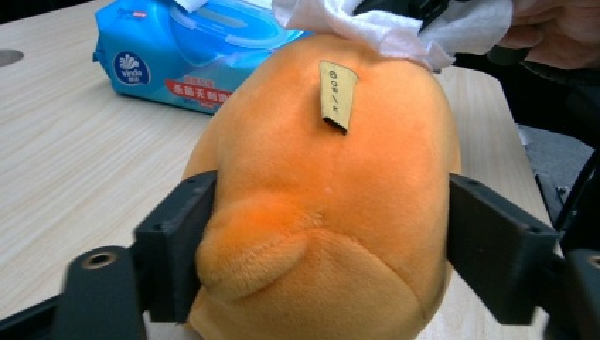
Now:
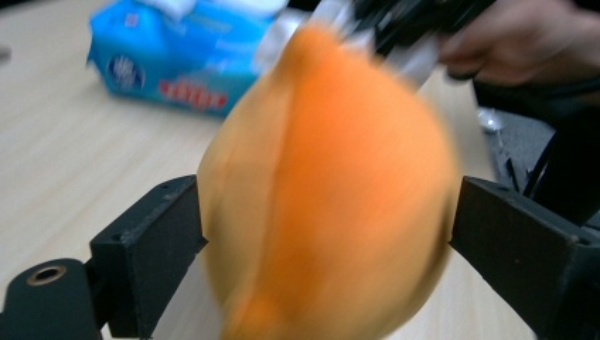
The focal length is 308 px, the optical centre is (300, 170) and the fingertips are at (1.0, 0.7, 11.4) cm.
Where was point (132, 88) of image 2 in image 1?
[138, 85]
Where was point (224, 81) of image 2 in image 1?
[232, 76]
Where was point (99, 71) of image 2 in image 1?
[105, 65]
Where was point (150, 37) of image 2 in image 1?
[158, 30]
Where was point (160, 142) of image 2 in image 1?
[164, 141]
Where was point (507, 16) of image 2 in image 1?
out of view
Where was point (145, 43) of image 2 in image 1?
[152, 36]
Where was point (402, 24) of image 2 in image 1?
out of view
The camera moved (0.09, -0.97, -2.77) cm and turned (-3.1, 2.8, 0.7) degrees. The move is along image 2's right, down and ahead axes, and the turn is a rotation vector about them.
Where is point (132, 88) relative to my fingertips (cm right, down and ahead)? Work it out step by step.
Match in image 1: (138, 85)
Lens distortion: small
Corrected for the turn = (138, 85) rotated by (3.1, -2.8, -0.7) degrees = (114, 66)
Disparity in y = 66 − 88 = -22 px
Pixels from centre = 66 − 170 = -104 px
Depth = (focal length × move down − pixels from centre × move ahead) ÷ disparity = (308 × (-0.97) − (-104) × (-2.77)) ÷ (-22) = (-298.76 − 288.08) ÷ (-22) = -586.84 ÷ (-22) = 26.7 cm
Right of the camera = (x − centre x) × depth ÷ focal length = (132 − 300) × 26.7 ÷ 308 = -14.6 cm
Down from the camera = (y − centre y) × depth ÷ focal length = (88 − 170) × 26.7 ÷ 308 = -7.1 cm
Offset = (right, down, depth) − fingertips = (-14.6, -7.1, 26.7) − (1.0, 0.7, 11.4) = (-15.6, -7.8, 15.3) cm
Would the fingertips close on that exact spot? no
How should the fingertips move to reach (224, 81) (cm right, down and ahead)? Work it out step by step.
Match in image 1: (232, 76)
Lens distortion: small
Corrected for the turn = (232, 76) rotated by (3.1, -2.8, -0.7) degrees = (213, 57)
Disparity in y = 57 − 81 = -24 px
Pixels from centre = 57 − 170 = -113 px
Depth = (focal length × move down − pixels from centre × move ahead) ÷ disparity = (308 × (-0.97) − (-113) × (-2.77)) ÷ (-24) = (-298.76 − 313.01) ÷ (-24) = -611.77 ÷ (-24) = 25.5 cm
Right of the camera = (x − centre x) × depth ÷ focal length = (224 − 300) × 25.5 ÷ 308 = -6.3 cm
Down from the camera = (y − centre y) × depth ÷ focal length = (81 − 170) × 25.5 ÷ 308 = -7.4 cm
Offset = (right, down, depth) − fingertips = (-6.3, -7.4, 25.5) − (1.0, 0.7, 11.4) = (-7.3, -8.1, 14.1) cm
Would the fingertips close on that exact spot? no
